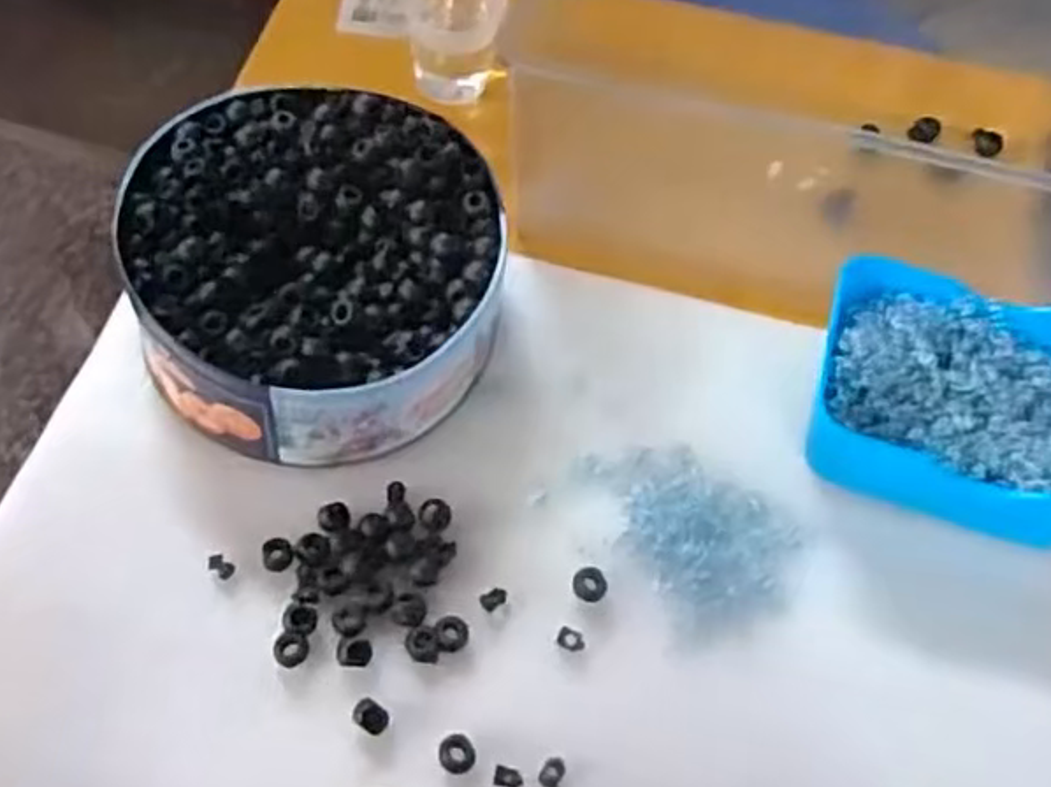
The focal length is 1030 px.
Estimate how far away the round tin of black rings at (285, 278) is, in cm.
52.8
